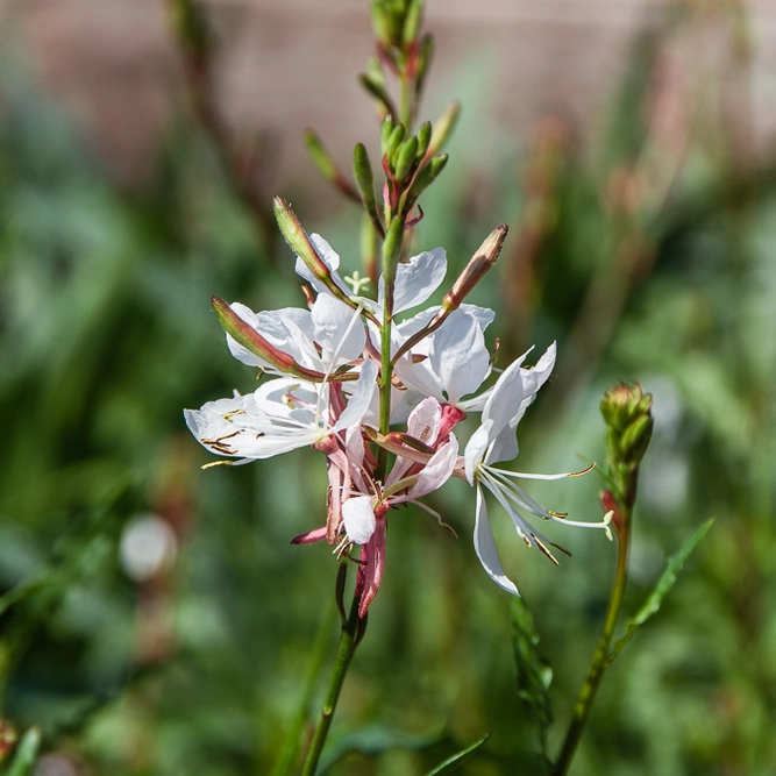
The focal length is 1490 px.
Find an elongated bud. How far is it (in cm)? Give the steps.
Pixel: (460, 287)
Edges: (394, 362), (508, 229)
Span in the image = √((508 - 394)² + (362 - 229)²) = 175 px
Physical span ≈ 2.1 cm
Depth = focal length × physical span / span in the image = 1490 × 2.1 / 175 = 17.9 cm
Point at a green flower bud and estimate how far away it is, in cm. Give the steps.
Pixel: (306, 248)
Edges: (272, 200), (350, 306)
Span in the image = √((350 - 272)² + (306 - 200)²) = 132 px
Physical span ≈ 1.6 cm
Depth = focal length × physical span / span in the image = 1490 × 1.6 / 132 = 18.1 cm
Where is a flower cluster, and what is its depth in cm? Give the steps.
Pixel: (349, 401)
Edges: (213, 304), (604, 524)
Span in the image = √((604 - 213)² + (524 - 304)²) = 449 px
Physical span ≈ 5.4 cm
Depth = focal length × physical span / span in the image = 1490 × 5.4 / 449 = 17.9 cm
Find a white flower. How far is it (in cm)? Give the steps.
Pixel: (505, 448)
Edges: (505, 588), (517, 360)
Span in the image = √((517 - 505)² + (588 - 360)²) = 228 px
Physical span ≈ 2.7 cm
Depth = focal length × physical span / span in the image = 1490 × 2.7 / 228 = 17.6 cm
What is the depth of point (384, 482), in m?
0.18
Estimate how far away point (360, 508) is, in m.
0.17
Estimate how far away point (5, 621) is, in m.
0.21
